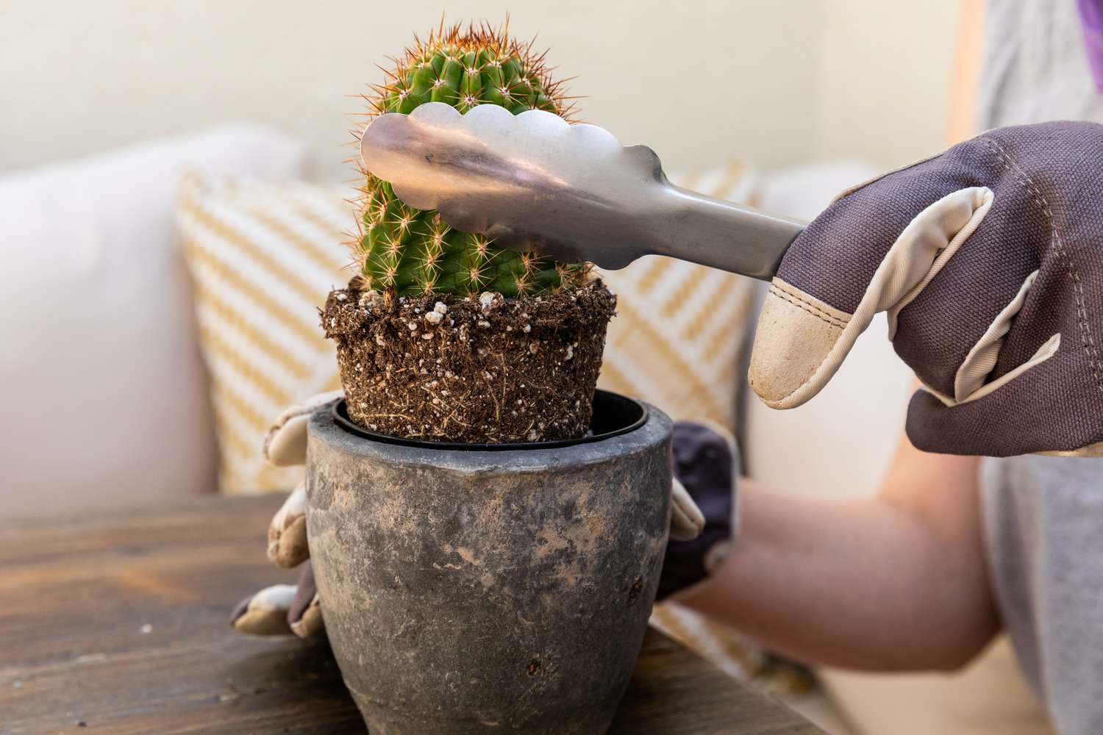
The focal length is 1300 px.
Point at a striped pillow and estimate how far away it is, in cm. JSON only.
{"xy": [307, 258], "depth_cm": 97.1}
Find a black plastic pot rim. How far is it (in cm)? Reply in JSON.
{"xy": [601, 426], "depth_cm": 47.0}
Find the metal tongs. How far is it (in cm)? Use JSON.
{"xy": [562, 192], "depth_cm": 39.1}
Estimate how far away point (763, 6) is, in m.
1.368
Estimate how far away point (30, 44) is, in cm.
112.6
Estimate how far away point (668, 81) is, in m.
1.345
